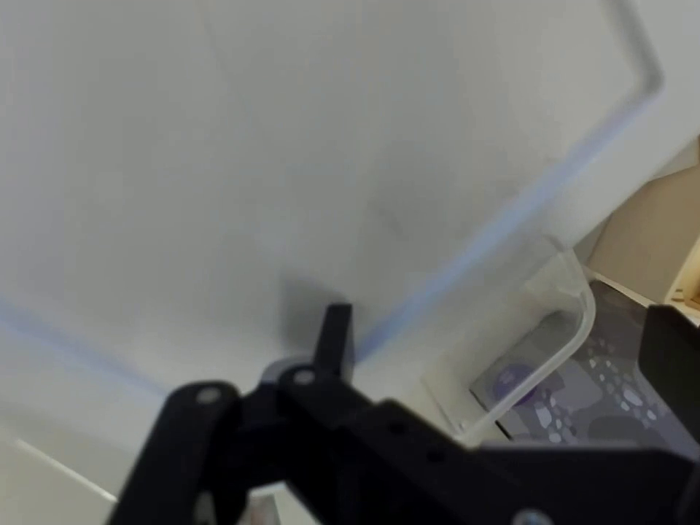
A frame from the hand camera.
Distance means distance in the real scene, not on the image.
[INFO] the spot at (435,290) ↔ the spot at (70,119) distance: 105 mm.
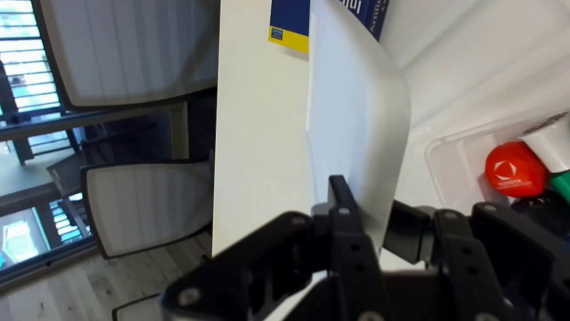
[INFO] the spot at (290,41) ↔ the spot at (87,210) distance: 929 mm.
